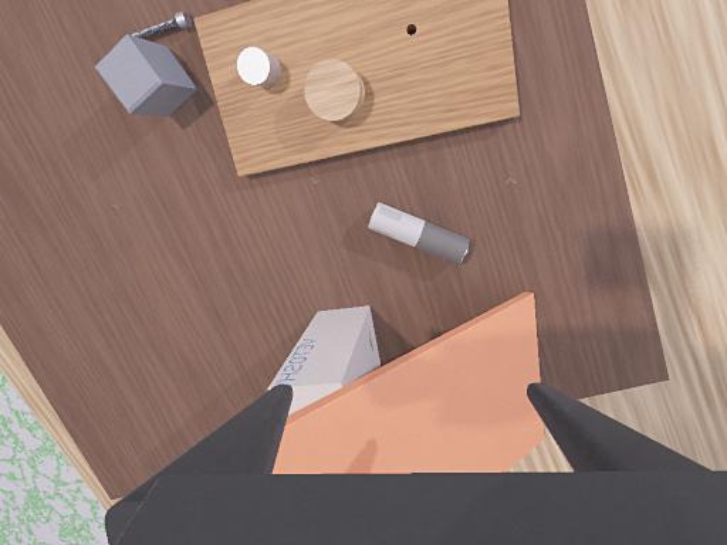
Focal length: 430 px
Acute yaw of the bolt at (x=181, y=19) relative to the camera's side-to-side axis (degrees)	14
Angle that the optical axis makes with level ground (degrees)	70
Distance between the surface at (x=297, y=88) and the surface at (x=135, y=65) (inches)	3
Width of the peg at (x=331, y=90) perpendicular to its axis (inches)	1
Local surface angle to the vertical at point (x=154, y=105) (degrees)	0
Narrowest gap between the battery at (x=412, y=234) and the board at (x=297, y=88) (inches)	1
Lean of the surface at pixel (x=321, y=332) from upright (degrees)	0
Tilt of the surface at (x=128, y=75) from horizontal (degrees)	0
